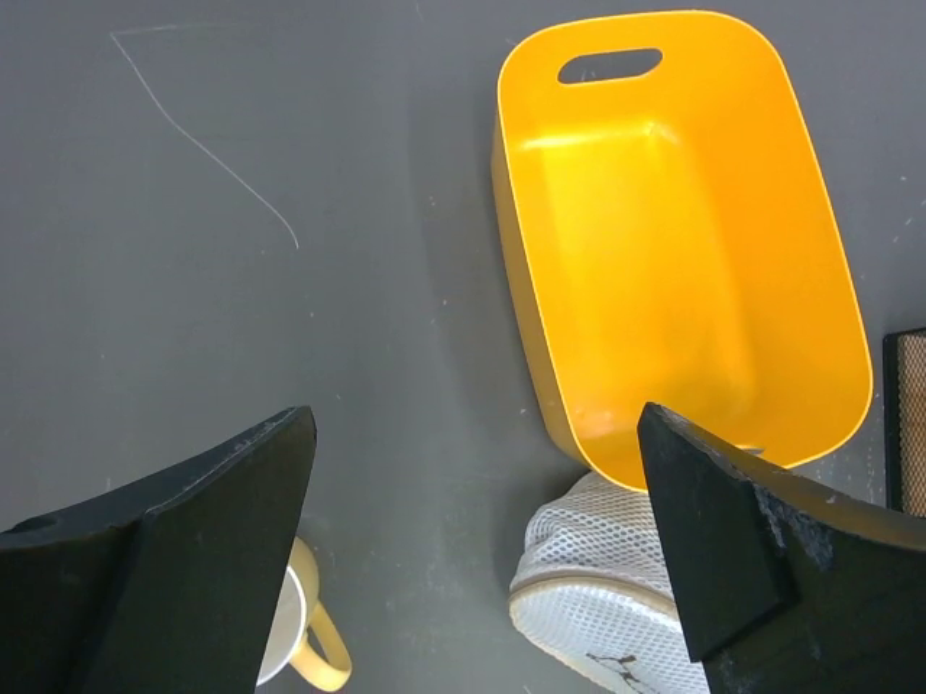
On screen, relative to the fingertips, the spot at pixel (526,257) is higher.
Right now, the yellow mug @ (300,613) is 24 cm from the gripper tips.
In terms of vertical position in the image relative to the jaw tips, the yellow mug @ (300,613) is further down.
